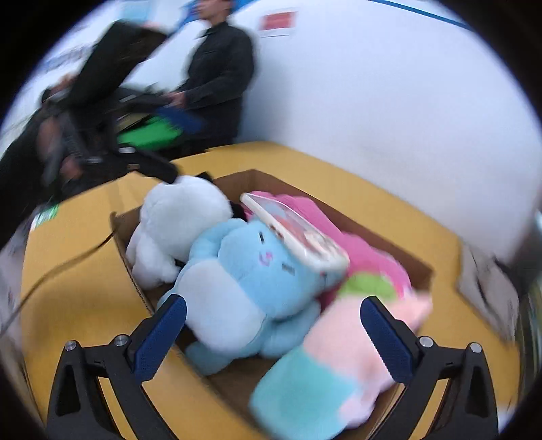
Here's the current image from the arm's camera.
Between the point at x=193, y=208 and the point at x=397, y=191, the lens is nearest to the point at x=193, y=208.
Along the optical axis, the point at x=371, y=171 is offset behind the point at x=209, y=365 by 621 millimetres.
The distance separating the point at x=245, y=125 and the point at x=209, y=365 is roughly 1267 millimetres.
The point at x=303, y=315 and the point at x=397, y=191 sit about 782 millimetres from each other.
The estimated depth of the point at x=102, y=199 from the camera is 445 millimetres.
